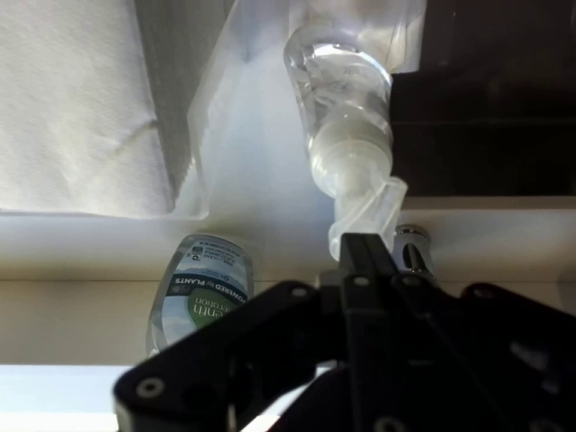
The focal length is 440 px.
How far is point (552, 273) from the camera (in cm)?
45.4
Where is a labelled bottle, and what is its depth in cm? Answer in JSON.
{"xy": [207, 288], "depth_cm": 38.3}
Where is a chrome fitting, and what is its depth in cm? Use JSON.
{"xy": [413, 249], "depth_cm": 40.3}
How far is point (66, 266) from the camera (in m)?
0.469
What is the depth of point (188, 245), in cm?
42.4
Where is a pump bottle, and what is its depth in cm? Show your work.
Location: (344, 114)
Endpoints: (306, 145), (390, 125)
Apparent span = √((390 - 306)² + (145 - 125)²) = 86 px
Real span ≈ 4.4 cm
Distance from the camera = focal length × real span / apparent span = 440 × 4.4 / 86 = 22.5 cm
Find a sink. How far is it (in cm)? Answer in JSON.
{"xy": [522, 156], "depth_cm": 48.0}
